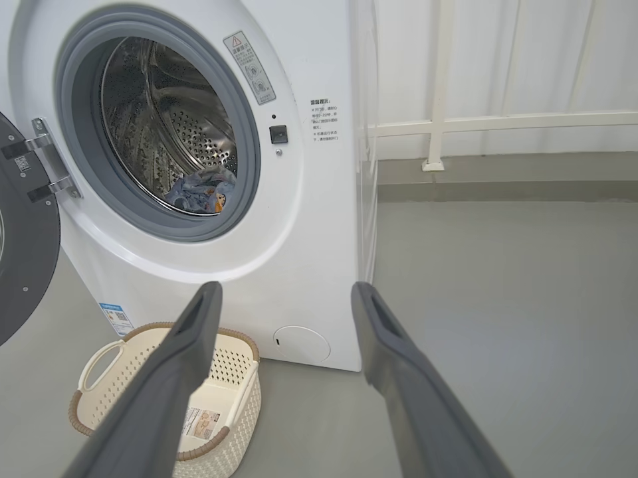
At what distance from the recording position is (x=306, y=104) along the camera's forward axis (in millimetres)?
350

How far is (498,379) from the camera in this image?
1.920 feet

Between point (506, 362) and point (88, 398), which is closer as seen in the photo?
point (88, 398)

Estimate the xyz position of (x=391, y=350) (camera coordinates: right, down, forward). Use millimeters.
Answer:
(16, 25, 75)

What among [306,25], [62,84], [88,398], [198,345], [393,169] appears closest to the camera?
[198,345]

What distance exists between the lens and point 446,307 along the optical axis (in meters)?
0.741

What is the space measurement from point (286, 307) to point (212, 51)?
376 mm

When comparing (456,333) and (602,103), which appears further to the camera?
(602,103)

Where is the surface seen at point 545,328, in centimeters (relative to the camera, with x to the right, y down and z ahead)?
(43.0, 17.2, 67.2)

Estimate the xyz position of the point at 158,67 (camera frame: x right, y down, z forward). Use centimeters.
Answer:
(-33.7, -36.4, 64.0)

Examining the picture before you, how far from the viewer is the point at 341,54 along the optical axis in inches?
12.60

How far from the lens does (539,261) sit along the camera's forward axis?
33.63 inches

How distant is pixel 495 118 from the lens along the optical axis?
106.9 centimetres

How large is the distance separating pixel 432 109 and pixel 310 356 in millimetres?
880

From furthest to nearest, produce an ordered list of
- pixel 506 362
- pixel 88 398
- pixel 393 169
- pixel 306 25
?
pixel 393 169 → pixel 506 362 → pixel 88 398 → pixel 306 25

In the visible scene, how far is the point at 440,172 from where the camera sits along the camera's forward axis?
117.6 cm

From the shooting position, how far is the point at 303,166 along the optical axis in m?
0.393

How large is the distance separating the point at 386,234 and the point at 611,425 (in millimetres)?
631

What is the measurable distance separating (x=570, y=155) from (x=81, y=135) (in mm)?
1416

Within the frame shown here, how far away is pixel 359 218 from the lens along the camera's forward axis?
0.425m

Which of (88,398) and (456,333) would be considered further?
(456,333)

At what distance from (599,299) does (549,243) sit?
8.34 inches

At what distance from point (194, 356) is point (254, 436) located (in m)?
0.540
